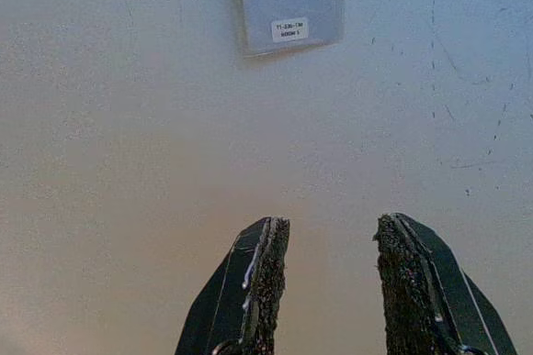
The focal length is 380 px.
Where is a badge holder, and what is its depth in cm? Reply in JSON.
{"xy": [289, 5], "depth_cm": 19.0}
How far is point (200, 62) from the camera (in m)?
0.21
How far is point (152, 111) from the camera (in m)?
0.23
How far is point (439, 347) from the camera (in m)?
0.07
